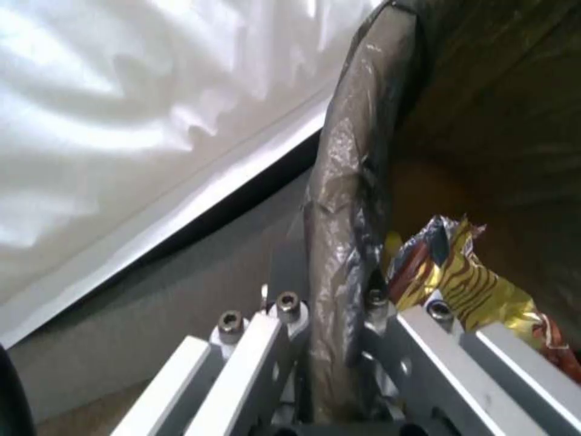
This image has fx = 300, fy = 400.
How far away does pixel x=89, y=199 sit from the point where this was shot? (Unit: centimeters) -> Approx. 27.4 centimeters.
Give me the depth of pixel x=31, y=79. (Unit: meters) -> Approx. 0.222 meters.
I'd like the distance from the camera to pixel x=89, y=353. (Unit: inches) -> Approx. 17.6 inches.
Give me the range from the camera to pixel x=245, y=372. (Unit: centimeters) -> Approx. 8.0 centimeters.
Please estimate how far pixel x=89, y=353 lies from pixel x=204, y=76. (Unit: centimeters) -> Approx. 37.8 centimeters.
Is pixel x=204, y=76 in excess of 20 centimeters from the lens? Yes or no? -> Yes.
